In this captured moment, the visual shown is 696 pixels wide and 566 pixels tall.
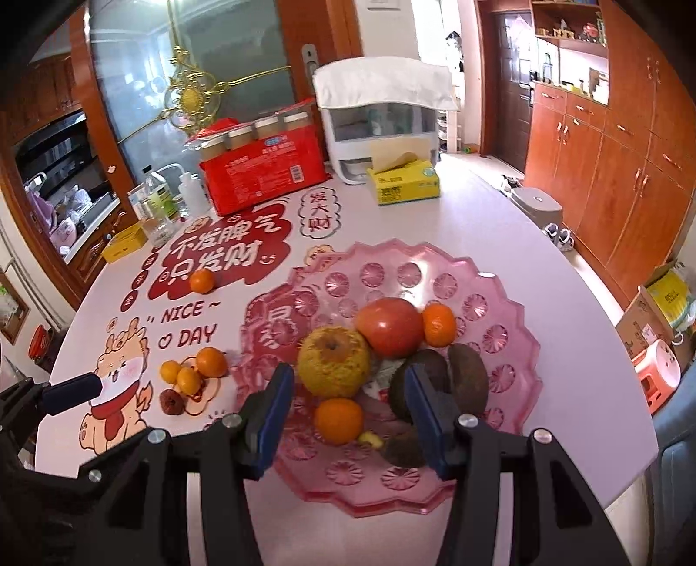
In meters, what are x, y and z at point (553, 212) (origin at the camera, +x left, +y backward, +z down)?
(-1.033, -0.995, -0.442)

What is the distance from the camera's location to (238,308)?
372mm

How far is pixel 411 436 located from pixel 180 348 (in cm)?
33.5

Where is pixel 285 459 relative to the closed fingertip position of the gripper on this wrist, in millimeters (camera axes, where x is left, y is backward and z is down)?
(49, -40, 83)

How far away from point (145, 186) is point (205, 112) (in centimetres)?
31.9

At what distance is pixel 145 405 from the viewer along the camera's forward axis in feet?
0.89

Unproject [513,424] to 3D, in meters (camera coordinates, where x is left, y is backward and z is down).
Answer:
(-0.126, -0.159, 0.095)

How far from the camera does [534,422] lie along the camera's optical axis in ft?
0.67

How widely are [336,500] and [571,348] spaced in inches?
12.56

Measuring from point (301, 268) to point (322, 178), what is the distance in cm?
41.4

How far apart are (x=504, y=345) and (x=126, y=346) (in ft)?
1.85

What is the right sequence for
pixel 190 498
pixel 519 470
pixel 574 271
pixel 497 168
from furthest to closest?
pixel 497 168 → pixel 574 271 → pixel 190 498 → pixel 519 470

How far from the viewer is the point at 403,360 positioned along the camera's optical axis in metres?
0.26

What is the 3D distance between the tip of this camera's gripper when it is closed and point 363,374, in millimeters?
107

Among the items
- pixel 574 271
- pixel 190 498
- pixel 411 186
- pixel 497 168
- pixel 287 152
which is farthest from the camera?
pixel 497 168

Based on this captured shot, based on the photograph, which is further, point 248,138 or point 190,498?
point 248,138

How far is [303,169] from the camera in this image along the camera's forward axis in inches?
22.73

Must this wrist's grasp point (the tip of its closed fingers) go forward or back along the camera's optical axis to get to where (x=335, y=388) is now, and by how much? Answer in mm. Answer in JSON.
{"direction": "forward", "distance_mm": 88}

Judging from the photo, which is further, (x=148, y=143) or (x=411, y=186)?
(x=148, y=143)

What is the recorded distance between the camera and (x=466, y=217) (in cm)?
44.6

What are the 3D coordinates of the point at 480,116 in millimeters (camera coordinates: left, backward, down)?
(-1548, -2282, -2153)

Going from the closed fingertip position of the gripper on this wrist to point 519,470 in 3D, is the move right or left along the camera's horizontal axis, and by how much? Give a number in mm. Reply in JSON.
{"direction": "right", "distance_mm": 55}

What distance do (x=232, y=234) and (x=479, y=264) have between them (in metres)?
0.48

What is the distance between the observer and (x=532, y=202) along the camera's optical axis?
1050mm

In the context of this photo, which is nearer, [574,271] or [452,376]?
[452,376]

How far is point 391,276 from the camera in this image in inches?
12.24

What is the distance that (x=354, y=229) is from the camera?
46.1cm
